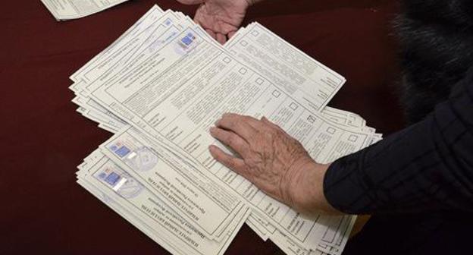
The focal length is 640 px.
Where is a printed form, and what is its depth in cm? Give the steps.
Location: (209, 95)
Edges: (129, 70), (330, 161)
Apparent size = √((330 − 129)² + (161 − 70)²) = 221 px
Real size ≈ 28.0 cm
Distance from the camera = focal length × real size ÷ apparent size = 640 × 28.0 ÷ 221 = 81.1 cm
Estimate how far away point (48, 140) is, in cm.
75.0
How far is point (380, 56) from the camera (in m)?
0.926
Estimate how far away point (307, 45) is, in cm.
90.7
